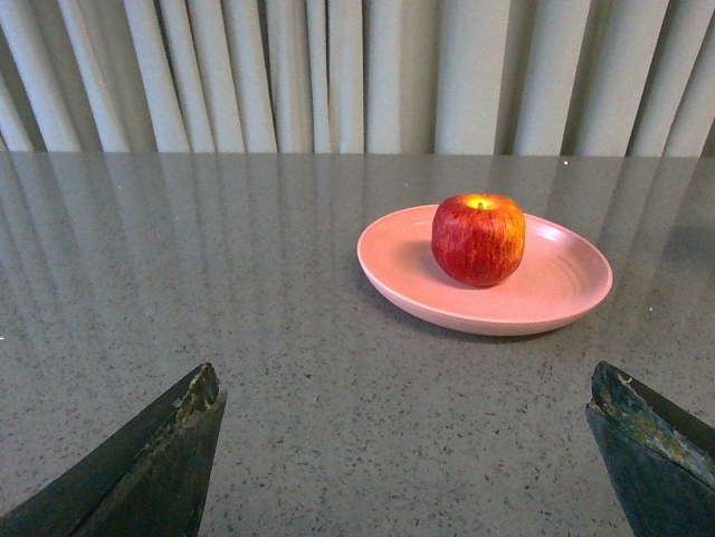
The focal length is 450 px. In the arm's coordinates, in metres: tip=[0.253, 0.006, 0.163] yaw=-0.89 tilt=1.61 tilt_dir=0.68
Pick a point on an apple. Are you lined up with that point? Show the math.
Apple: at (477, 228)
Where the gripper would land if lowered straight down: below the image
Gap right in the image ≈ 0.078 m
Gap up in the image ≈ 0.214 m
Image right, in the arm's axes = (cos(yaw), sin(yaw)) = (cos(-0.89), sin(-0.89)) = (0.629, -0.777)
Image up, in the arm's axes = (-sin(yaw), cos(yaw)) = (0.777, 0.629)
Move = gap right × image right + gap up × image up = 0.078 × (0.629, -0.777) + 0.214 × (0.777, 0.629) = (0.215, 0.074) m
Goal = tip + move = (0.253, 0.006) + (0.215, 0.074) = (0.468, 0.080) m
Distance to move = √(0.215² + 0.074²) = 0.227 m
Lined up (within 0.02 m)? 0.227 ≥ 0.02, so no
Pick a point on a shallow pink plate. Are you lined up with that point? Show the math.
Shallow pink plate: at (562, 279)
Where the gripper would land if lowered straight down: below the image
Gap right in the image ≈ 0.158 m
Gap up in the image ≈ 0.231 m
Image right, in the arm's axes = (cos(yaw), sin(yaw)) = (cos(-0.89), sin(-0.89)) = (0.629, -0.777)
Image up, in the arm's axes = (-sin(yaw), cos(yaw)) = (0.777, 0.629)
Move = gap right × image right + gap up × image up = 0.158 × (0.629, -0.777) + 0.231 × (0.777, 0.629) = (0.279, 0.023) m
Goal = tip + move = (0.253, 0.006) + (0.279, 0.023) = (0.532, 0.029) m
Distance to move = √(0.279² + 0.023²) = 0.280 m
Lined up (within 0.02 m)? 0.280 ≥ 0.02, so no
